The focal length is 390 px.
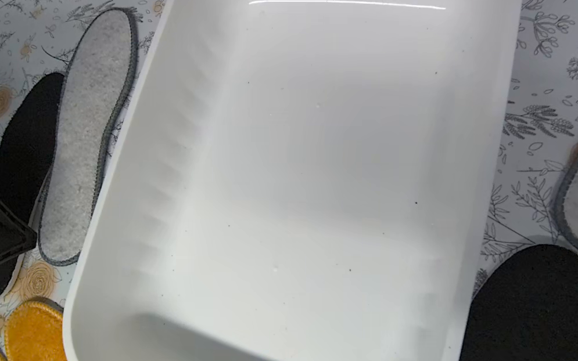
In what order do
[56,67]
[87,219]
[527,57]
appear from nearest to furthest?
1. [527,57]
2. [87,219]
3. [56,67]

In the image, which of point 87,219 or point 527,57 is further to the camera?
point 87,219

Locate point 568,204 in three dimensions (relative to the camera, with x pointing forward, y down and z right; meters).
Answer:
(0.278, 0.016, 0.184)

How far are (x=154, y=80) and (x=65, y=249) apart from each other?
0.179 meters

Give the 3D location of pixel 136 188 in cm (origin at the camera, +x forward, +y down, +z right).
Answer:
(30.7, 0.7, -12.5)

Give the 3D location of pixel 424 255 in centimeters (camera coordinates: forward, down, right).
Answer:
(28.4, 5.1, 9.5)

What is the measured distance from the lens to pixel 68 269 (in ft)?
1.141

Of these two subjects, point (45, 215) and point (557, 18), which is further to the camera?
point (45, 215)

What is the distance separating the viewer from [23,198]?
381 mm

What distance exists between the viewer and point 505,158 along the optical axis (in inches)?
11.71

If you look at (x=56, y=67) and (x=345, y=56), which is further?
(x=56, y=67)

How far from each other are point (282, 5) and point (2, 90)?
13.49 inches

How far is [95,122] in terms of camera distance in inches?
15.49

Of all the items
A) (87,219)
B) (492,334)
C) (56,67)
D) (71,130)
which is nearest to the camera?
(492,334)

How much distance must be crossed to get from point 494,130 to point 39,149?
1.353 ft

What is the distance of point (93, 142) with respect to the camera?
1.267 ft

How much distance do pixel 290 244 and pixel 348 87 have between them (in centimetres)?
13.0

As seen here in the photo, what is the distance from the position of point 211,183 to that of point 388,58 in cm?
17.4

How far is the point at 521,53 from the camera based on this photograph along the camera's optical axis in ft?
1.047

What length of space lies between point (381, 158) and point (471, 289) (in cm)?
12.6

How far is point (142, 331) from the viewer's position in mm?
300

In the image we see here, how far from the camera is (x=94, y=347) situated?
0.259 metres

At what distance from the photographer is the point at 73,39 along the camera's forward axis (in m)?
0.438
